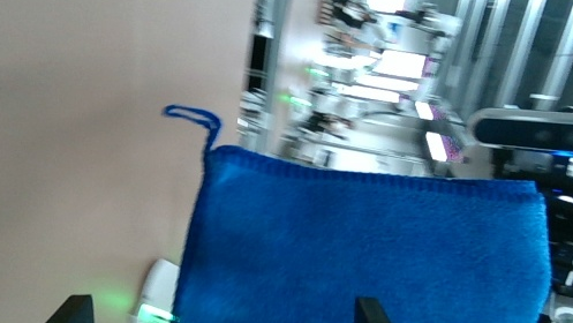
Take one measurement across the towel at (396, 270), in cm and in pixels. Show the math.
Physical size: about 14.8 cm
Edge pixels: (182, 266), (549, 273)
Size in pixels = sqrt((549 - 182)^2 + (273 - 266)^2) = 367 px
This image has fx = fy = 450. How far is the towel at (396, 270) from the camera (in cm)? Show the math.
Depth = focal length * physical size / size in pixels = 450 * 14.8 / 367 = 18.1 cm
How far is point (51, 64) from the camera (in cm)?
52.0
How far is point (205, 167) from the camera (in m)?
0.189
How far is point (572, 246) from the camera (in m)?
0.341
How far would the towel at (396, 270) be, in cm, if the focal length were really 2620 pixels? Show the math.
Depth = focal length * physical size / size in pixels = 2620 * 14.8 / 367 = 105.7 cm
